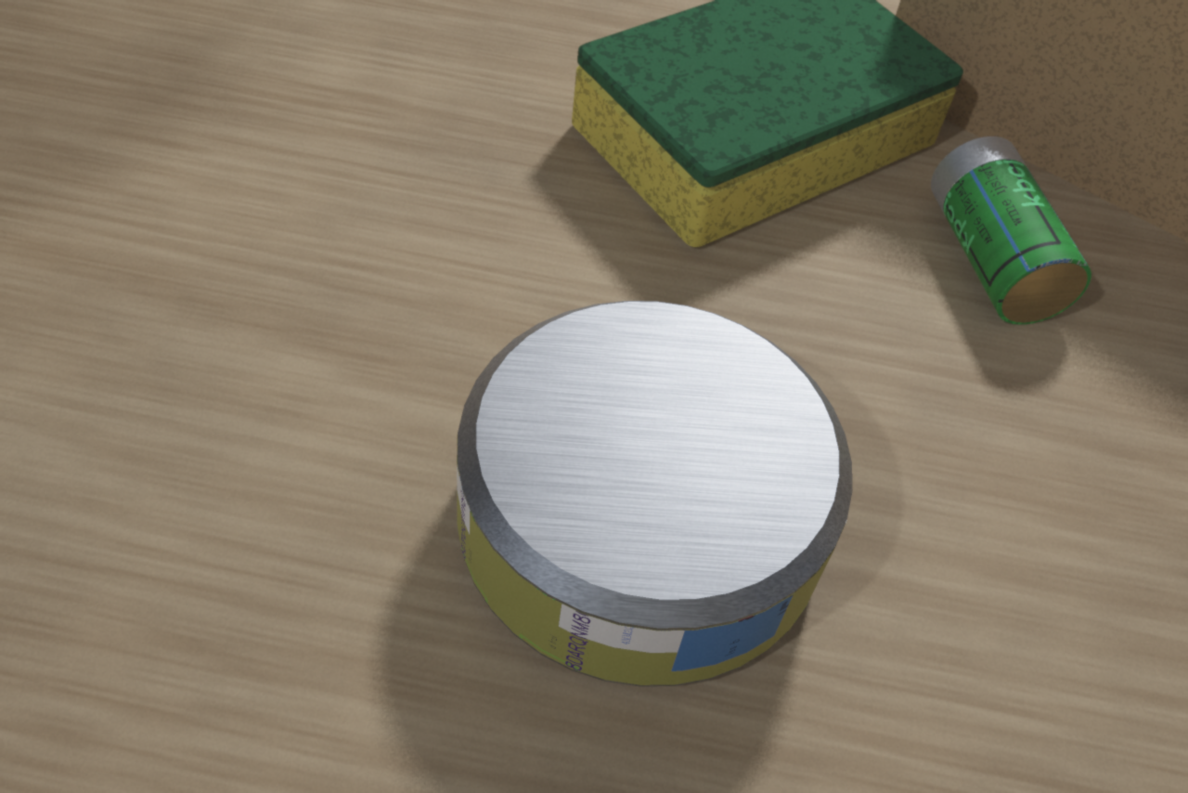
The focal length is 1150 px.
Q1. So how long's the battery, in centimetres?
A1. 5.5 cm

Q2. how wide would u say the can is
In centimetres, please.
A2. 8.2 cm

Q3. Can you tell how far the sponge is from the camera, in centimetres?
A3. 32.5 cm

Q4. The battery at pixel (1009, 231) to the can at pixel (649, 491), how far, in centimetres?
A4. 14.2 cm

